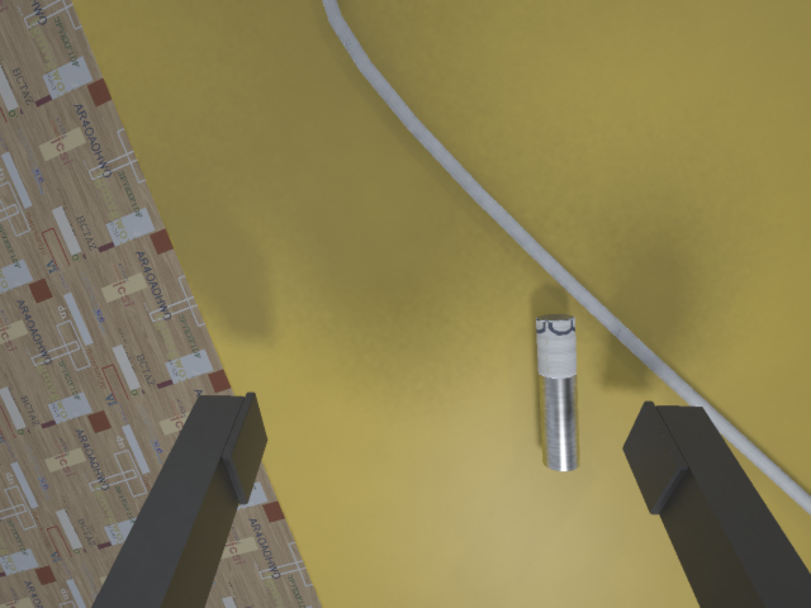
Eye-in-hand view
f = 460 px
Which of the point at (636, 142) and the battery at pixel (558, 392) has the smaller distance to the fingertips? Reply in plain English. Answer: Of the two candidates, the point at (636, 142) and the battery at pixel (558, 392), the one nearest the TCP is the battery at pixel (558, 392).
Distance from the jaw tips to the point at (570, 71) along the approach axis? Reply in plain English. Answer: In the pointing direction, the distance still to close between the jaws and the point at (570, 71) is 6.1 centimetres.
gripper to the point at (250, 246): go left or go right? Reply in plain English. Answer: Horizontally, the point at (250, 246) is offset from the gripper to the left.
